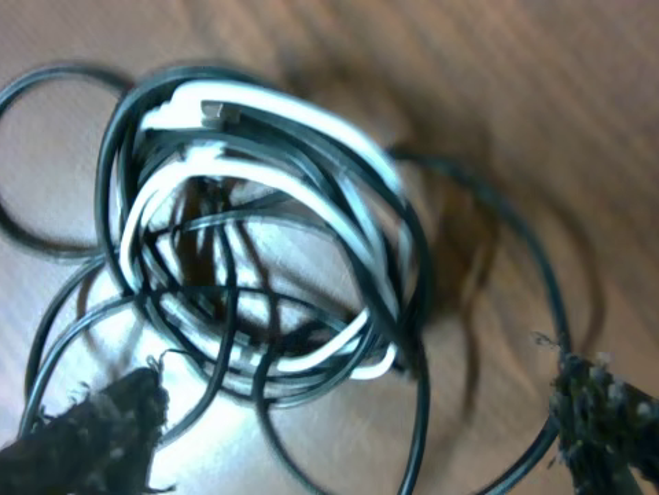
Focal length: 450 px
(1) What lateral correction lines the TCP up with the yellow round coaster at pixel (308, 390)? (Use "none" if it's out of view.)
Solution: none
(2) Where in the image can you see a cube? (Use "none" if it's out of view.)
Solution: none
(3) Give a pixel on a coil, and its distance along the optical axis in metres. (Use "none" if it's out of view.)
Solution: (271, 206), 0.177 m
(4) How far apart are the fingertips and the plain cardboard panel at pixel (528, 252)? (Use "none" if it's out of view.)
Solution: none
